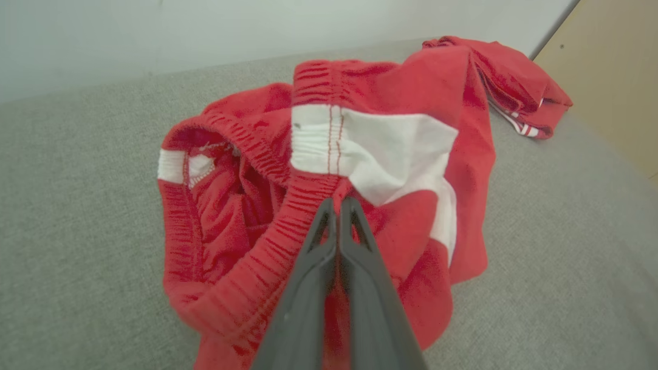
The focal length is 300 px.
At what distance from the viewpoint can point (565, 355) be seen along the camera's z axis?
0.176 m

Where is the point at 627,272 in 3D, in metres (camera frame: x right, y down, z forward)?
(0.265, 0.077, 0.242)

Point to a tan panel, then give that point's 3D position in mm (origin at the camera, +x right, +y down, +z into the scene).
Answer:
(644, 64), at (819, -315, 718)

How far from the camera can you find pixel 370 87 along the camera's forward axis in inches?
5.27

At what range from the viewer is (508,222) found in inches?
9.07

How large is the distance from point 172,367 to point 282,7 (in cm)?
45.8

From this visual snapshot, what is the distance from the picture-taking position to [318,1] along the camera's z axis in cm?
46.0

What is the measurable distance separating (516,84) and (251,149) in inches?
12.50

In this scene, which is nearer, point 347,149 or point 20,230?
point 347,149

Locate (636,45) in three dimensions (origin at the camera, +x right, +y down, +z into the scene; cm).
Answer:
(82.0, -37.6, 74.2)

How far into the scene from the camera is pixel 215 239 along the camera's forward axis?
158 mm

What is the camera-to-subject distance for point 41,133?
0.626 ft

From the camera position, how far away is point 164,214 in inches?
6.33

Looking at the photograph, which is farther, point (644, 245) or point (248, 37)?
point (248, 37)

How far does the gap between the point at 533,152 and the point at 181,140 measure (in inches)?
13.12

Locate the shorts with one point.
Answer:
(285, 222)

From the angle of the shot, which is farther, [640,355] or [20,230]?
[640,355]

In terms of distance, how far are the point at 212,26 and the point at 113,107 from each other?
0.759 feet

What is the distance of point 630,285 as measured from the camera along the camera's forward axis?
234 mm
